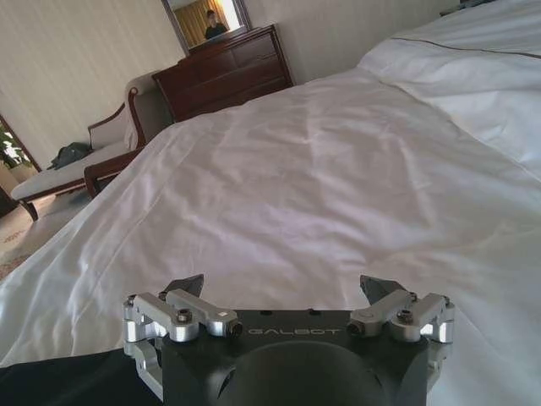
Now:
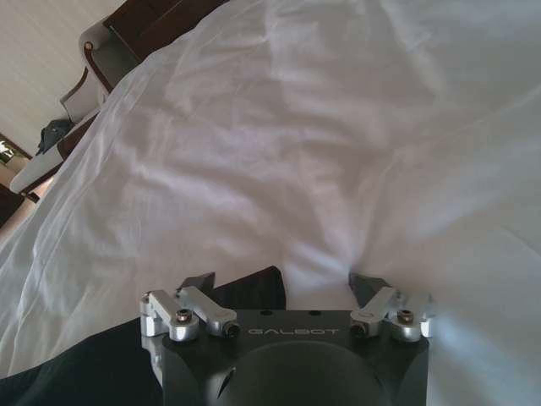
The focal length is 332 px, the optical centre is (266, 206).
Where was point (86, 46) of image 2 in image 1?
[132, 91]
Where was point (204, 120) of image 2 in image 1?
[254, 194]
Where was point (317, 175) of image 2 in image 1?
[343, 258]
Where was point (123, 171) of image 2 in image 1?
[175, 215]
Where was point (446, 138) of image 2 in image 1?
[433, 255]
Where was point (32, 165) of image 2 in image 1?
[41, 177]
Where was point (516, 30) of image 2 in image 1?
[482, 198]
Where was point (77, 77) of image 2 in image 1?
[110, 110]
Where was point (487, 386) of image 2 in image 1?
[437, 391]
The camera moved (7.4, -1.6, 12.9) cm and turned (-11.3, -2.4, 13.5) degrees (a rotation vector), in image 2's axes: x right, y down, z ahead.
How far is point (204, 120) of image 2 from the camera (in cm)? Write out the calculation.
Match in image 1: (254, 194)
Lens distortion: small
With the camera's turn undone = (254, 194) rotated by (11.3, 2.4, -13.5) degrees = (257, 129)
Shift in x = 257 - 204 = 53 px
Pixels from centre = 257 - 266 = -9 px
Depth = (focal length * move right - pixels from centre * move ahead) / shift = (332 * 7.4 - (-9) * 12.9) / 53 = (2456.8 - (-116.1)) / 53 = 2572.9 / 53 = 48.5 cm
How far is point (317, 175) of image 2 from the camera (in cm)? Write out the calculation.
Match in image 1: (343, 258)
Lens distortion: small
With the camera's turn undone = (343, 258) rotated by (11.3, 2.4, -13.5) degrees = (360, 172)
Shift in x = 360 - 317 = 43 px
Pixels from centre = 360 - 266 = 94 px
Depth = (focal length * move right - pixels from centre * move ahead) / shift = (332 * 7.4 - 94 * 12.9) / 43 = (2456.8 - 1212.6) / 43 = 1244.2 / 43 = 28.9 cm
